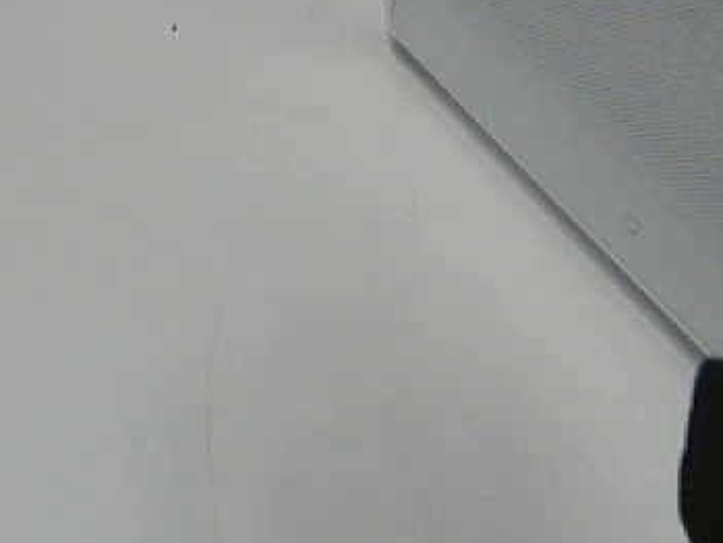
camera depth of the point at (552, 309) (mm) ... 461
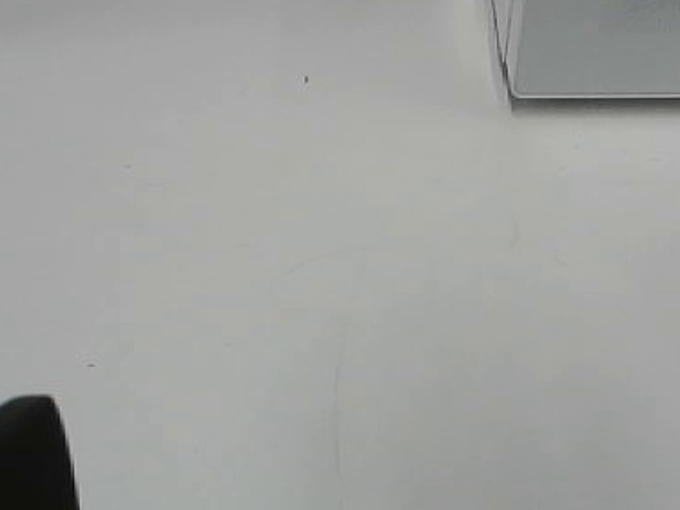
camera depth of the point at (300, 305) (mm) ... 464
